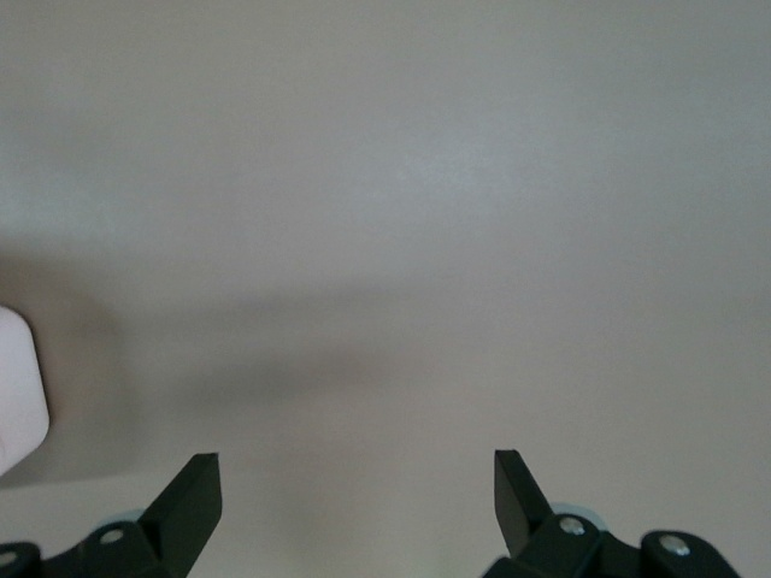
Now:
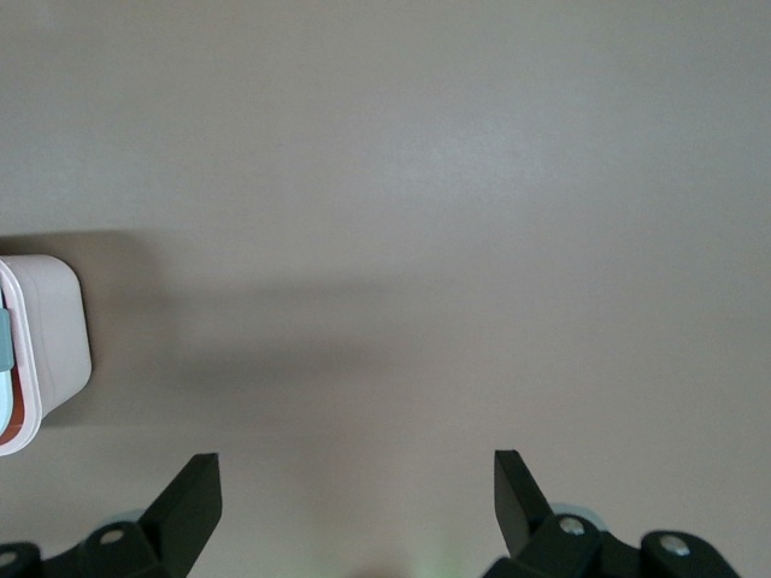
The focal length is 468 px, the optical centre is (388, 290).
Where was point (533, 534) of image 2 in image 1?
on the gripper
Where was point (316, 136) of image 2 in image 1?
[275, 163]
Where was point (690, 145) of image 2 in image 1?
[657, 151]
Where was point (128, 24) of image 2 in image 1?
[70, 57]
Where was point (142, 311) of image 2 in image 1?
[102, 356]
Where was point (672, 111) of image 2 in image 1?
[636, 119]
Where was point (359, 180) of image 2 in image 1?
[323, 205]
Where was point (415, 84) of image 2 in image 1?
[374, 105]
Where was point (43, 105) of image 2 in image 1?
out of view
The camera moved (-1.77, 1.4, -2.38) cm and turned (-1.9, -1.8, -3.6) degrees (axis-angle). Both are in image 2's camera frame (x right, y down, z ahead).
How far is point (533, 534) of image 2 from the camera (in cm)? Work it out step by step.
Match in image 1: it moves with the camera, so can't triangulate
Estimated depth ≈ 11.4 cm
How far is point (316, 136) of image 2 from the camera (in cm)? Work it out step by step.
Match in image 1: (275, 163)
Lens distortion: small
With the camera's turn undone = (275, 163) rotated by (1.9, 1.8, 3.6) degrees = (298, 141)
Parallax in x = 298 − 316 = -18 px
Pixels from centre = 298 − 388 = -90 px
Depth = (focal length × move right − pixels from centre × move ahead) ÷ parallax = (468 × (-1.77) − (-90) × (-2.38)) ÷ (-18) = (-828.36 − 214.2) ÷ (-18) = -1042.56 ÷ (-18) = 57.9 cm
